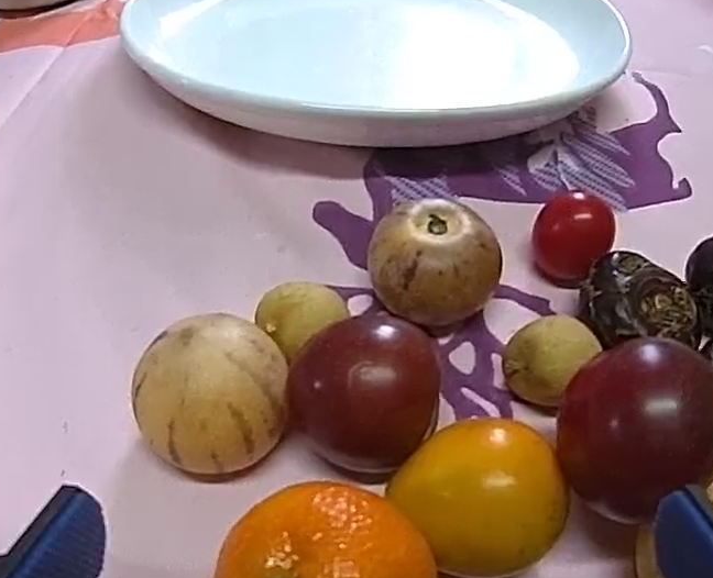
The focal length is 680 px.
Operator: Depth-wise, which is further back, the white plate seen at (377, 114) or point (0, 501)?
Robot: white plate seen at (377, 114)
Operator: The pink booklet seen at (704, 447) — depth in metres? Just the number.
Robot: Pink booklet not found.
